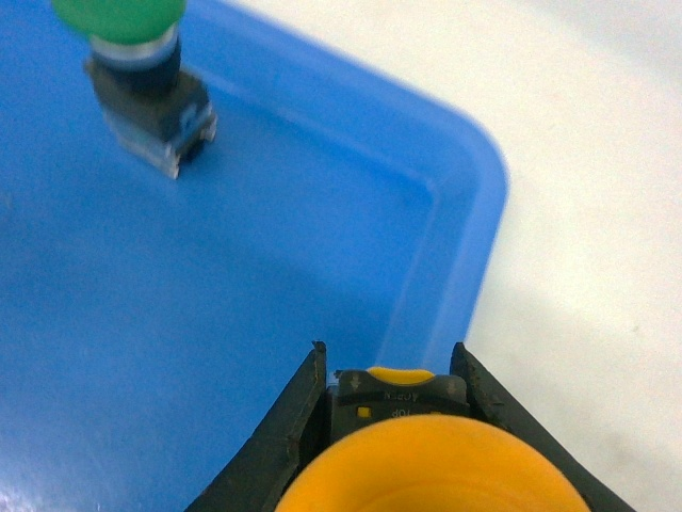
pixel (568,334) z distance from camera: 20.4 cm
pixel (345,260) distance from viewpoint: 19.5 cm
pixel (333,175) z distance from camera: 21.0 cm
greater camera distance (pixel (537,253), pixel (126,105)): pixel (537,253)
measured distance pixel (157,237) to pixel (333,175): 8.5 cm
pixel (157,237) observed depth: 18.1 cm
